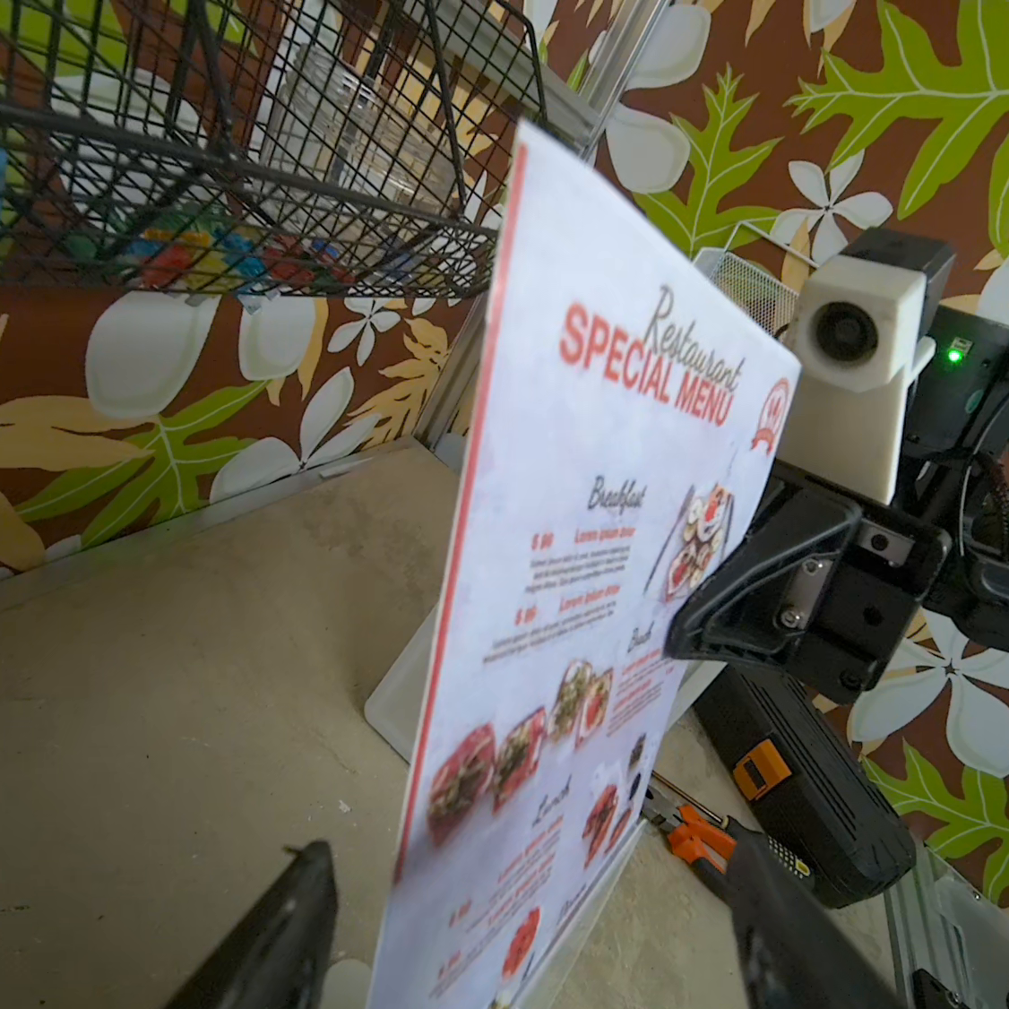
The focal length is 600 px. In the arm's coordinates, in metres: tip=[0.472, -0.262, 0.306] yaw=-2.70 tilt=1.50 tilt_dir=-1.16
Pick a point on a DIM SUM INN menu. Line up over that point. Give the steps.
DIM SUM INN menu: at (633, 393)
Spot straight below the gripper: (434, 992)
Offset right in the image ≈ -0.014 m (as if seen from straight overhead; perspective puts the point's pixel right of the landing spot)
Offset up in the image ≈ 0.048 m
Image right, in the arm's axes = (cos(yaw), sin(yaw)) = (cos(-2.70), sin(-2.70)) = (-0.904, -0.427)
Image up, in the arm's axes = (-sin(yaw), cos(yaw)) = (0.427, -0.904)
Move = offset right · image right + offset up · image up = -0.014 · (-0.904, -0.427) + 0.048 · (0.427, -0.904) = (0.033, -0.037) m
New position = tip + move = (0.472, -0.262) + (0.033, -0.037) = (0.505, -0.299) m
Length of the move = √(0.033² + (-0.037)²) = 0.050 m
Lined up before the move (within 0.02 m)? 0.050 ≥ 0.02, so no
